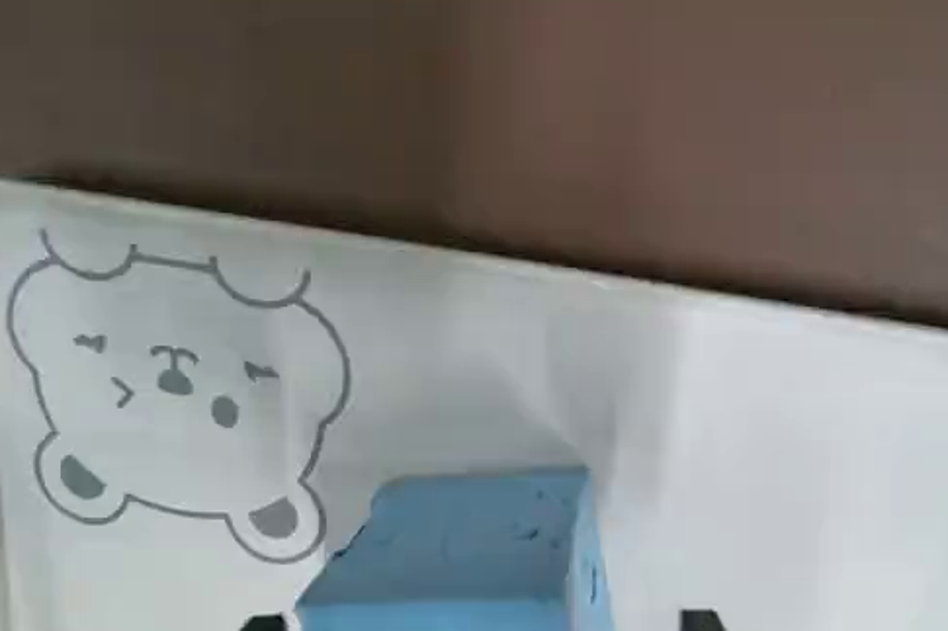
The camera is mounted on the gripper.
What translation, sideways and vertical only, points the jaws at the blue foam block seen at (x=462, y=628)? 0.5 centimetres left and 0.5 centimetres up should do it.
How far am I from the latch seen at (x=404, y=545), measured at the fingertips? I can't spot any latch.
